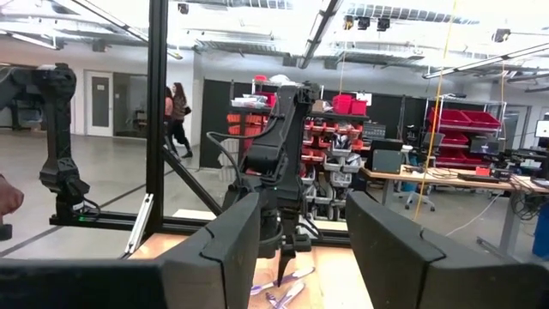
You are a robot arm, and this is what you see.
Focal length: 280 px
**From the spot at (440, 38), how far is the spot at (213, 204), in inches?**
Straight line: 188.9 in.

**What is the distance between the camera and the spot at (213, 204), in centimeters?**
It's roughly 72.7 cm from the lens.

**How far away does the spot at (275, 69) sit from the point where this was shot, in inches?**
It's roughly 196.9 in from the lens.

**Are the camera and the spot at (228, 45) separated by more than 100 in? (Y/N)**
Y

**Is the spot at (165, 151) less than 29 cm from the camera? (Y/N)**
N

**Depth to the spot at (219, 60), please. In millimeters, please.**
The camera is 4982 mm from the spot at (219, 60).

